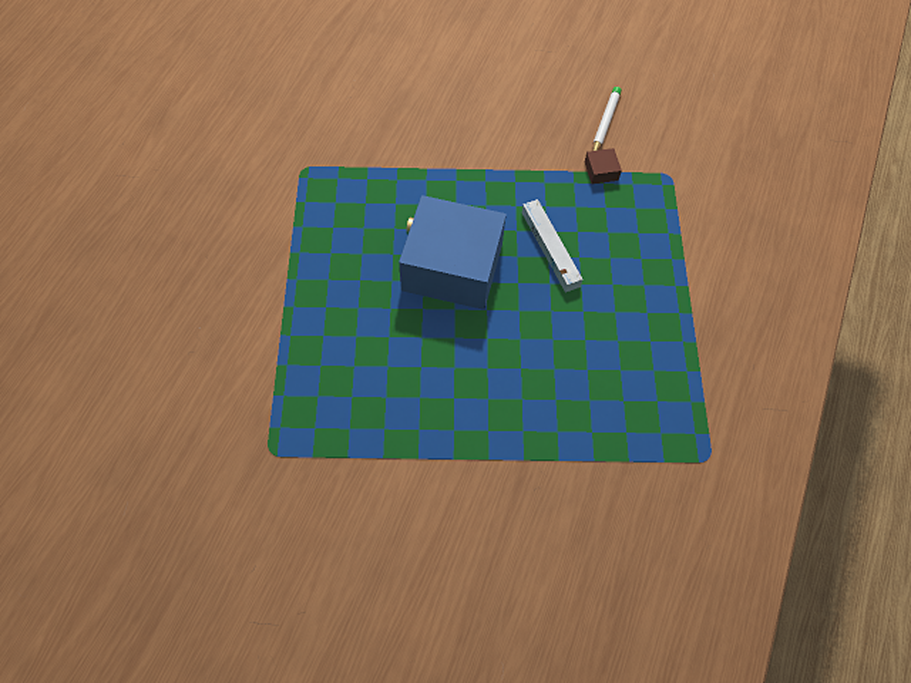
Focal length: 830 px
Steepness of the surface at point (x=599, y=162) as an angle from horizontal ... 1 deg
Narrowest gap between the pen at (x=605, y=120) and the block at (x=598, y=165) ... 0.5 centimetres
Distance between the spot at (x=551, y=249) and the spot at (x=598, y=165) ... 10.3 centimetres
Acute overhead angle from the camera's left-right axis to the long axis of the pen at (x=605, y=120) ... 70 deg
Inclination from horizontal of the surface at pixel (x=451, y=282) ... 89 deg
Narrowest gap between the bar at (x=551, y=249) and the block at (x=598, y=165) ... 5.9 centimetres
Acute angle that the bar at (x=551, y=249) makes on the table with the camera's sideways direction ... 67 deg
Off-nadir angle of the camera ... 27 deg
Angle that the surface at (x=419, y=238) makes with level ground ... 0 deg
